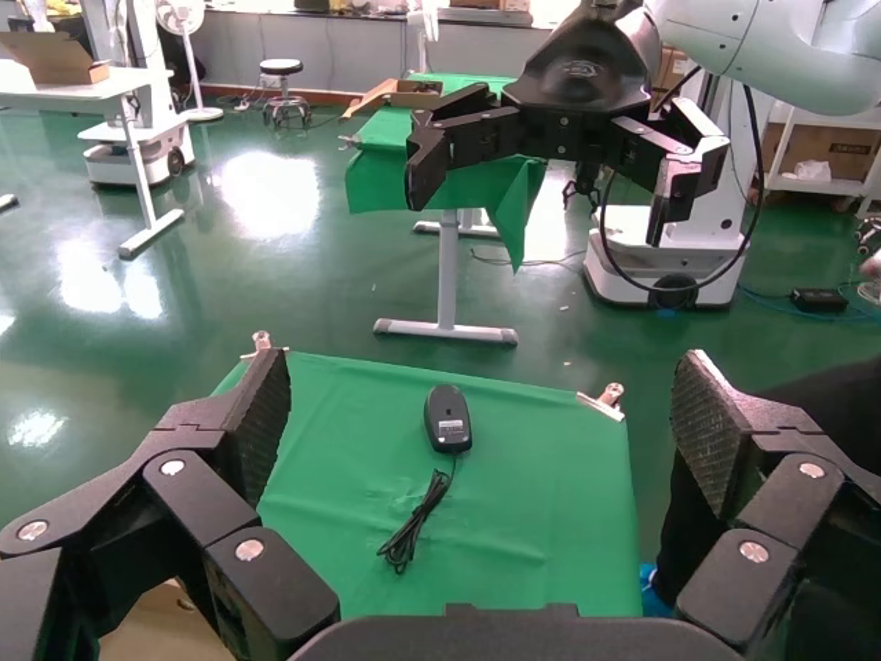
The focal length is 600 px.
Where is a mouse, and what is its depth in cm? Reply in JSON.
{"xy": [448, 417], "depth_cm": 94.5}
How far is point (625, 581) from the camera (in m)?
0.74
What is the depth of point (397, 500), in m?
0.85
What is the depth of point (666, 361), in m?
3.06
